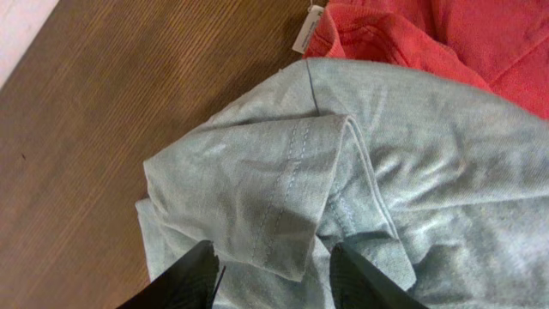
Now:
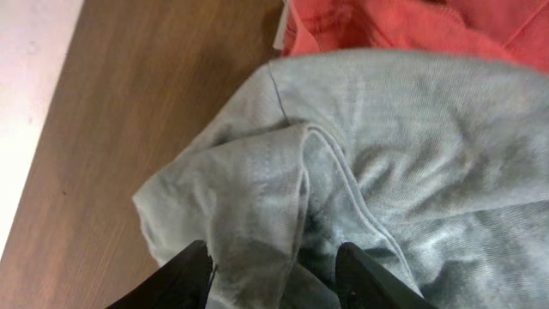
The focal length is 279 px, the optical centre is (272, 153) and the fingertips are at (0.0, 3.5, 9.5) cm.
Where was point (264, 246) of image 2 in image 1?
[294, 216]
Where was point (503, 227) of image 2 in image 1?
[482, 218]
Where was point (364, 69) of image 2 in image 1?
[388, 80]
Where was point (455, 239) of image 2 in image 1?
[442, 227]
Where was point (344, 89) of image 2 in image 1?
[369, 94]
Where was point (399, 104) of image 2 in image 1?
[412, 114]
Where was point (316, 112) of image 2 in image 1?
[345, 109]
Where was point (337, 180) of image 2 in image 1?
[358, 168]
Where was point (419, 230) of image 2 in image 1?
[416, 218]
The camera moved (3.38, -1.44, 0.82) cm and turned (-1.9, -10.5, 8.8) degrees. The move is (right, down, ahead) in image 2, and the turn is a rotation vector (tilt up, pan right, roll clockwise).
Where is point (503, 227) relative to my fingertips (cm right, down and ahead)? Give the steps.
In image 1: (482, 218)
Lens distortion: small
With the camera's turn undone = (482, 218) rotated by (1.9, 10.5, -8.8) degrees = (583, 176)
Disparity in x = 583 - 503 = 80 px
Pixels from centre = 583 - 272 = 311 px
Depth = (focal length * move right - pixels from centre * move ahead) / disparity = (279 * 3.38 - 311 * 0.82) / 80 = (943.02 - 255.02) / 80 = 688 / 80 = 8.6 cm
Right of the camera = (x - centre x) * depth / focal length = (503 - 272) * 8.6 / 279 = 7.1 cm
Down from the camera = (y - centre y) * depth / focal length = (227 - 153) * 8.6 / 279 = 2.3 cm
From the fingertips = (right, down, depth) - fingertips = (7.1, 2.3, 8.6) - (0.0, 3.5, 9.5) = (7.1, -1.2, -0.9) cm
Would closing now pinch that exact spot? no
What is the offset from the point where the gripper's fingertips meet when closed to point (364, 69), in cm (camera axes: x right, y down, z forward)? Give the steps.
In image 1: (388, 80)
Lens distortion: small
With the camera's turn undone = (388, 80) rotated by (1.9, 10.5, -8.8) degrees = (440, 39)
Disparity in x = 440 - 364 = 76 px
Pixels from centre = 440 - 272 = 168 px
Depth = (focal length * move right - pixels from centre * move ahead) / disparity = (279 * 3.38 - 168 * 0.82) / 76 = (943.02 - 137.76) / 76 = 805.26 / 76 = 10.6 cm
Right of the camera = (x - centre x) * depth / focal length = (364 - 272) * 10.6 / 279 = 3.5 cm
Down from the camera = (y - centre y) * depth / focal length = (69 - 153) * 10.6 / 279 = -3.2 cm
From the fingertips = (right, down, depth) - fingertips = (3.5, -3.2, 10.6) - (0.0, 3.5, 9.5) = (3.5, -6.7, 1.1) cm
Would closing now pinch that exact spot? no
